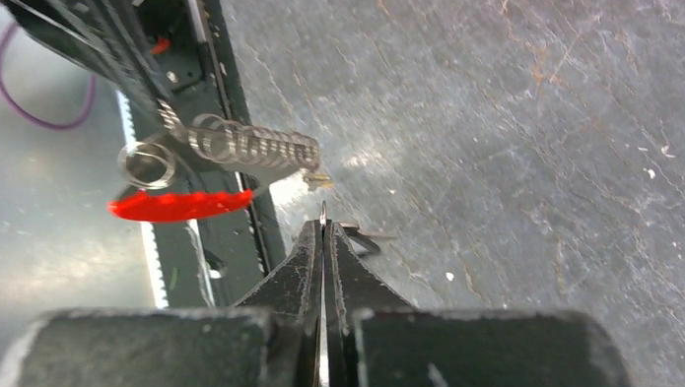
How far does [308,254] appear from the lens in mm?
111

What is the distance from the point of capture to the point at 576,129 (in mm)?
408

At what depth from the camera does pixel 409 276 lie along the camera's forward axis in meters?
0.417

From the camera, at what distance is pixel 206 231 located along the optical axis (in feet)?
1.505

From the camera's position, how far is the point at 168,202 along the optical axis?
24.5 cm

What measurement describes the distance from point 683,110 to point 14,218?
740 millimetres

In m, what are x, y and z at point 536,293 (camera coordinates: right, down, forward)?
(0.176, 0.091, 0.393)

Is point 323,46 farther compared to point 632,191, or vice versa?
point 323,46

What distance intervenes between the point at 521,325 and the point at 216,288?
44.8 cm

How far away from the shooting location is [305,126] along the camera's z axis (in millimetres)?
462

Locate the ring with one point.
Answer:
(149, 161)

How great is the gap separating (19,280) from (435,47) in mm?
555

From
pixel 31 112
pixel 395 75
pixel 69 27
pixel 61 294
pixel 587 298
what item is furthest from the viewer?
pixel 31 112

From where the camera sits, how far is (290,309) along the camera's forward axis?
0.078 meters

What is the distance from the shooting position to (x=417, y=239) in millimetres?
420

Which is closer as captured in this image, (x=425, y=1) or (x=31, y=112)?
(x=425, y=1)

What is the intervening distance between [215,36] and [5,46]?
0.318 metres

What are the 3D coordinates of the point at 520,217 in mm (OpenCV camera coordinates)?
(168, 22, 405)
